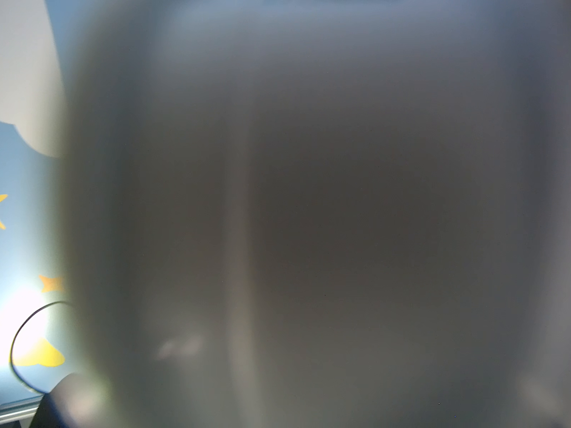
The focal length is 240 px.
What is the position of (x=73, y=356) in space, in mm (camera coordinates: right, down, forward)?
(-110, 69, 134)

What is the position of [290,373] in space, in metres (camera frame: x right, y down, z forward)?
(0.003, 0.078, 0.128)

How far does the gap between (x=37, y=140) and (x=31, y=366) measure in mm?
160

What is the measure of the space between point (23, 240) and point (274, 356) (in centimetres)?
13.1

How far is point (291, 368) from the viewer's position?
12.9cm

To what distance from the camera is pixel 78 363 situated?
13.0 cm

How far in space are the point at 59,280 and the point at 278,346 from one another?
0.362 feet

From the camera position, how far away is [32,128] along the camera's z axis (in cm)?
12.0

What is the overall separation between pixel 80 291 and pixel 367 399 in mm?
143

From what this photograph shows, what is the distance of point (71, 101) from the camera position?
0.120 metres

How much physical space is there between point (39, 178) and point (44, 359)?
97 mm

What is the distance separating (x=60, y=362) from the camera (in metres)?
0.137

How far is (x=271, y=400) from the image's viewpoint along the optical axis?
6.7cm

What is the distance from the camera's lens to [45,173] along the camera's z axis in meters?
0.115

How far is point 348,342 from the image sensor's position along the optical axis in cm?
9.9

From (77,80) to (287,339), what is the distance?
0.149 m

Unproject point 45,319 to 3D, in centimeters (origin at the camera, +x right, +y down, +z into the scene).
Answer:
(-12.4, 5.1, 13.3)

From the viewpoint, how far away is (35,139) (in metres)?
0.120
